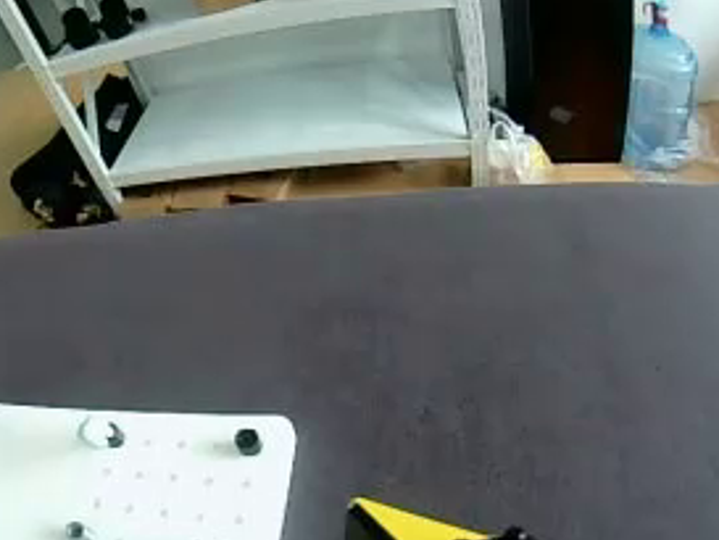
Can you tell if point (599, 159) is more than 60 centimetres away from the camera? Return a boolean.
true
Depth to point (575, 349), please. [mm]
305 millimetres
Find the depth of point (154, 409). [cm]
30.2 centimetres
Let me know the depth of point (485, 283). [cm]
34.6 centimetres
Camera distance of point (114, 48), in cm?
125.9 centimetres
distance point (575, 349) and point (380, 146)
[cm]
123.2 centimetres
